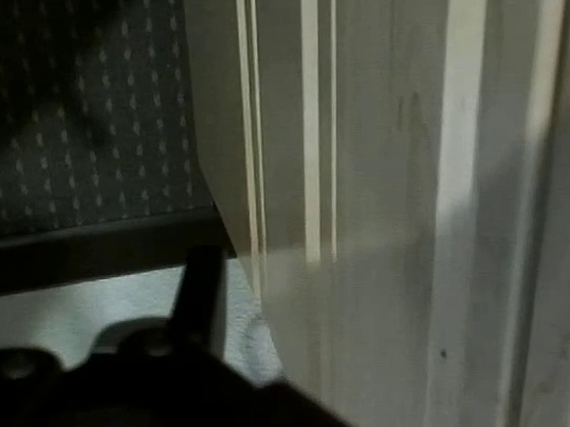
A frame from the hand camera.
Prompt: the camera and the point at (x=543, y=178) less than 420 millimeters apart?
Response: Yes

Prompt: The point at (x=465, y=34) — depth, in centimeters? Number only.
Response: 20.7

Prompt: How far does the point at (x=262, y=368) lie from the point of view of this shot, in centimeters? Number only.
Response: 70.6

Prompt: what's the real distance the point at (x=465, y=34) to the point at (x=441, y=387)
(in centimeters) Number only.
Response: 11.9

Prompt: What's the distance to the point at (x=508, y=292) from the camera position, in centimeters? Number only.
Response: 19.9

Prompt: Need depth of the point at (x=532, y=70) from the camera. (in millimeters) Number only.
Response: 170

